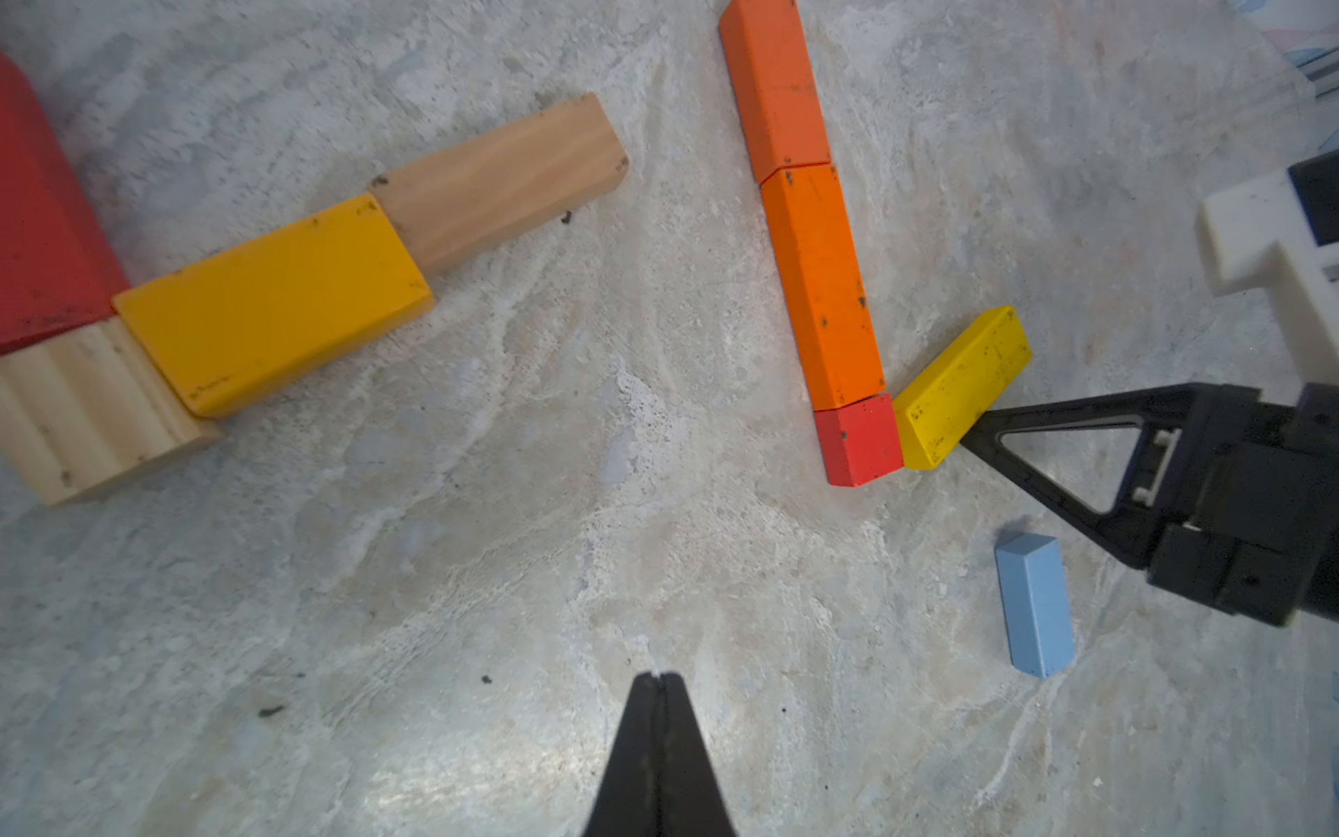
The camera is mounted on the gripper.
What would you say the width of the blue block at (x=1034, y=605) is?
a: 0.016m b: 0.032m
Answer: b
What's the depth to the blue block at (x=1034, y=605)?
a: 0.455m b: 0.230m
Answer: b
